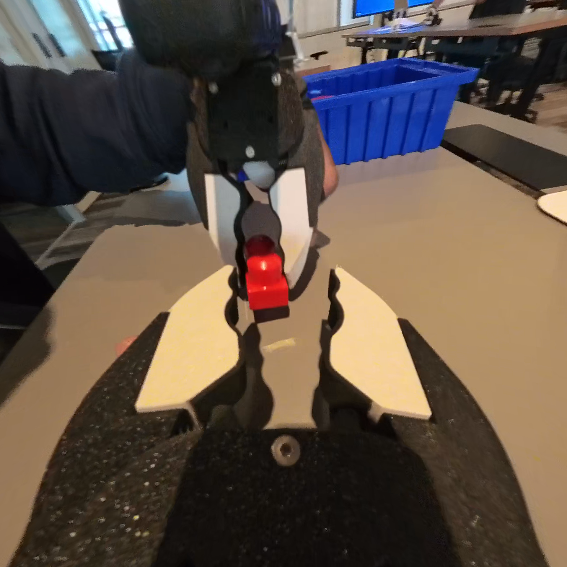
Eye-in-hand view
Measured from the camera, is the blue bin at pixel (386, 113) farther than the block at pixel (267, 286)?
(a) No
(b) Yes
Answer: b
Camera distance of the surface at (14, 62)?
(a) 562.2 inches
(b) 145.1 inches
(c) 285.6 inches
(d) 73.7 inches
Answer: d
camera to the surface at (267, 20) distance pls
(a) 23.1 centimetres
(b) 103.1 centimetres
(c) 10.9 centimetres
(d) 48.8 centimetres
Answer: c
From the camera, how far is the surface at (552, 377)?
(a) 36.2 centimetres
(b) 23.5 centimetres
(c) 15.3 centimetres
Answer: c
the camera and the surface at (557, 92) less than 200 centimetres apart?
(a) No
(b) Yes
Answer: a
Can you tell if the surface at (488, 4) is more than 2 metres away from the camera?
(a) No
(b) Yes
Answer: b
